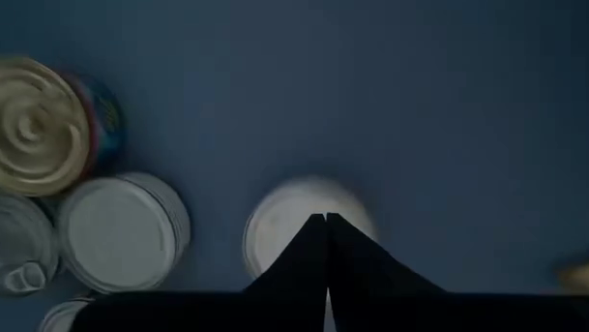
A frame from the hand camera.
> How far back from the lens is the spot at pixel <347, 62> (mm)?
Looking through the camera, the spot at pixel <347, 62> is about 217 mm away.
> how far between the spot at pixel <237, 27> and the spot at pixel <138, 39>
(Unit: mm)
The estimated distance from the spot at pixel <138, 39> to the spot at pixel <237, 27> is 73 mm.
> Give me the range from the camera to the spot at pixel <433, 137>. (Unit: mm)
The spot at pixel <433, 137> appears at a camera distance of 219 mm.
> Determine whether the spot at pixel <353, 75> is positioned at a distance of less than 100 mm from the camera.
no
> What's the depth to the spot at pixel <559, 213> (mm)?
From the lens, the spot at pixel <559, 213> is about 217 mm away.
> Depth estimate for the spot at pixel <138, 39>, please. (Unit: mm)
The spot at pixel <138, 39> sits 227 mm from the camera.
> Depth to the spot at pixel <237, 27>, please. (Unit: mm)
The estimated depth of the spot at pixel <237, 27> from the camera is 220 mm.
